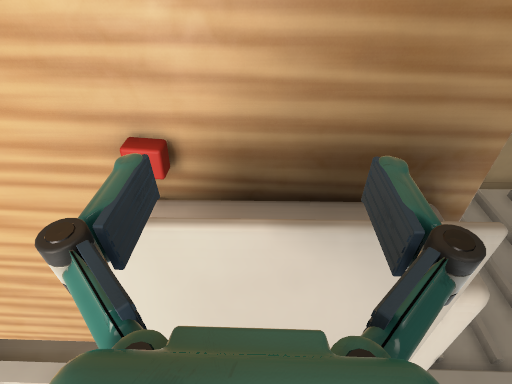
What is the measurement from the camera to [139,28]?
26.5cm

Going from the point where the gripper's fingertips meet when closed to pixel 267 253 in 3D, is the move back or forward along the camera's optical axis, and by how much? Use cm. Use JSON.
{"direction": "forward", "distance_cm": 8.6}

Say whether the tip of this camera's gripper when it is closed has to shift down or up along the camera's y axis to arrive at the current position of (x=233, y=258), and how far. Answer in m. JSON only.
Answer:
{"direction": "down", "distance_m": 0.058}

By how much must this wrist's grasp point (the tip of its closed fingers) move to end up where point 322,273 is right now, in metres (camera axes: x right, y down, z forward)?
(0.051, 0.072, 0.099)

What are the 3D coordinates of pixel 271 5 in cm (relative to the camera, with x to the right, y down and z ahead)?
(1.3, -15.8, 25.1)

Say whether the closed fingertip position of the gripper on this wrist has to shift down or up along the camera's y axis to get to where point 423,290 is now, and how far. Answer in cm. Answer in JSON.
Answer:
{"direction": "down", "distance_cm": 3.3}

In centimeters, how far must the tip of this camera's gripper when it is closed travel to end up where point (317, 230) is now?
8.7

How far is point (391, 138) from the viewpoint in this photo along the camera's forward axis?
32.6 centimetres

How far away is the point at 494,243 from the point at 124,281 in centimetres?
28.4

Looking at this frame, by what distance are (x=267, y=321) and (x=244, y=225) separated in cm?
13.1

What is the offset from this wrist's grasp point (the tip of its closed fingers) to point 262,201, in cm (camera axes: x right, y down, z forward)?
(0.7, 1.9, 24.3)

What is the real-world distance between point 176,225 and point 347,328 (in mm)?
200

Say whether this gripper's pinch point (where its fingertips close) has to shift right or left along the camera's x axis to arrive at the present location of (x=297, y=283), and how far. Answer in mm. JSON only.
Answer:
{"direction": "right", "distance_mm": 33}

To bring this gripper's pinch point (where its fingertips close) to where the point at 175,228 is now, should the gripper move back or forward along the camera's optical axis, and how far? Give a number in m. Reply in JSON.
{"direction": "forward", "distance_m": 0.073}

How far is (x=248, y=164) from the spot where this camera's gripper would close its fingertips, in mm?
220

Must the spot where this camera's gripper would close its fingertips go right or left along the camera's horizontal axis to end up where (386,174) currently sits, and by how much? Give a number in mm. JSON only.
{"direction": "right", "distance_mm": 50}

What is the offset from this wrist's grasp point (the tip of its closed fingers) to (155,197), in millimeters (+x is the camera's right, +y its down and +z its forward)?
(-48, 10, 1)

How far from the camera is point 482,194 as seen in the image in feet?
3.808

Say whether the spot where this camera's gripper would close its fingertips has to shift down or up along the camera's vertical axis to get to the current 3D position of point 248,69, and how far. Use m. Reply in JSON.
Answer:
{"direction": "up", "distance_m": 0.110}

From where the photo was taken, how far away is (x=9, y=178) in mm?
381
